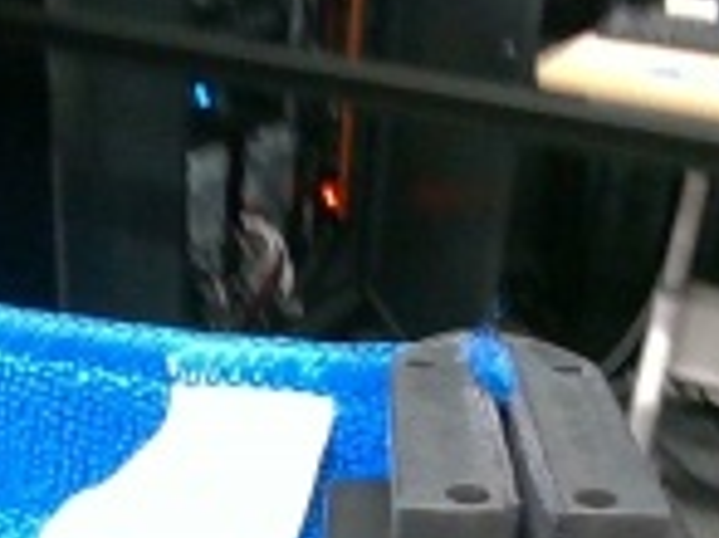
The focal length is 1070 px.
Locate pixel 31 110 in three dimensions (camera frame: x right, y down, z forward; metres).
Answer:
(-0.499, -0.239, 1.682)

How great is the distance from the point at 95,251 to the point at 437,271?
1.736 feet

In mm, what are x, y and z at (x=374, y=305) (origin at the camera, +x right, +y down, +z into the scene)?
(31, 75, 2078)

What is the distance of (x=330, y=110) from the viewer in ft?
6.537

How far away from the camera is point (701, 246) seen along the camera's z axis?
1.779 m

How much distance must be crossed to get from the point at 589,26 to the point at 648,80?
2.724 ft

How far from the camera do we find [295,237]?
201.9 cm

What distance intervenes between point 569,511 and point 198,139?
5.720ft

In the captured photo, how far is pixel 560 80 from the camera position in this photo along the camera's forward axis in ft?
3.590

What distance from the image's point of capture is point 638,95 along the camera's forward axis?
1.044 meters

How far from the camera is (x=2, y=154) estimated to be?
165.0 centimetres

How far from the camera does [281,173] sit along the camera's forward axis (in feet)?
6.499

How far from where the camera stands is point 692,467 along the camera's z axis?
1.782 meters

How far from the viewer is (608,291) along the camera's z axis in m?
1.940

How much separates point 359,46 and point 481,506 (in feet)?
6.358

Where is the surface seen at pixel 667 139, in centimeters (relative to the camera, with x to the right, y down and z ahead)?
(26.5, -11.0, 92.1)

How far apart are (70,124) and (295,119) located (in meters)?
0.522
